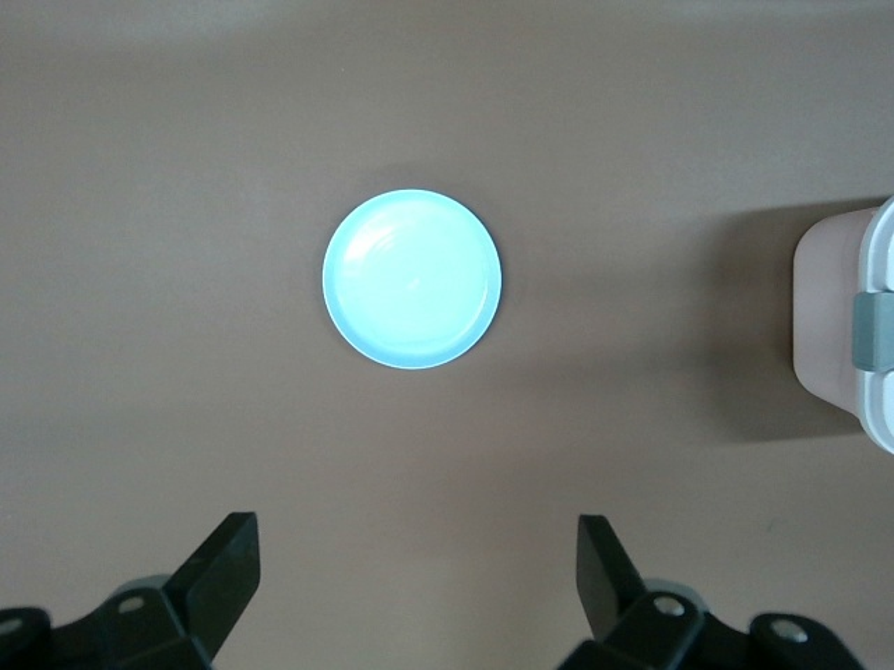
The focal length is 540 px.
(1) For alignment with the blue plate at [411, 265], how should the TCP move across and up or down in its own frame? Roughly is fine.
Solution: 0.03 meters left; 0.11 meters up.
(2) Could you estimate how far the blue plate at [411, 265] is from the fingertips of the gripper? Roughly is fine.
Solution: About 0.43 meters.
